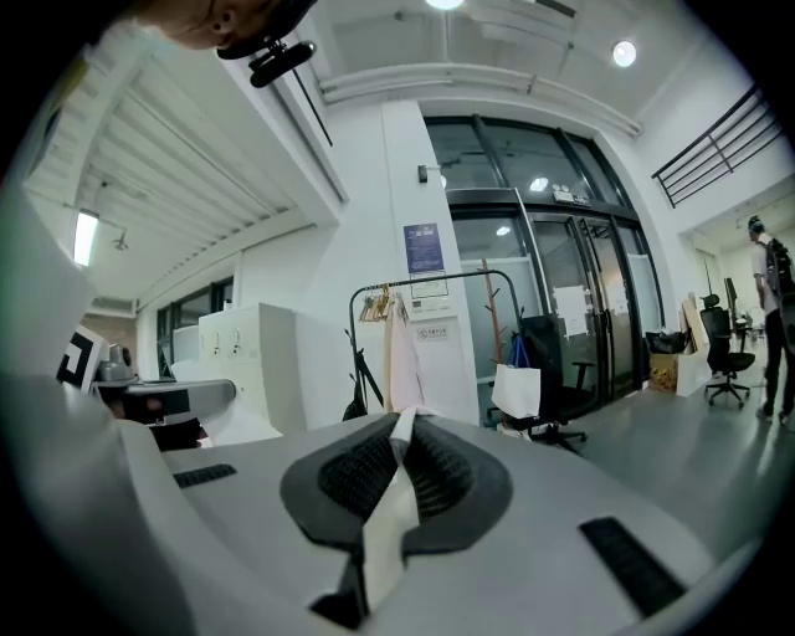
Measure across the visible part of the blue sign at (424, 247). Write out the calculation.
Actual span ≈ 29.3 cm
Edges: (407, 250), (440, 246)
Span in the image = √((440 − 407)² + (250 − 246)²) = 33 px
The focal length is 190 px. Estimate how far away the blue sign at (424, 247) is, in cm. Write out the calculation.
Depth = focal length × actual span / span in the image = 190 × 29.3 / 33 = 168.7 cm
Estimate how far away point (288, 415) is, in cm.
135.4
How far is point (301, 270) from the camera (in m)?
1.681
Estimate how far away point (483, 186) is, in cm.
204.3
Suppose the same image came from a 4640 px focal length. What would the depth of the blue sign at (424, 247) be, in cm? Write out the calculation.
Depth = focal length × actual span / span in the image = 4640 × 29.3 / 33 = 4119.8 cm
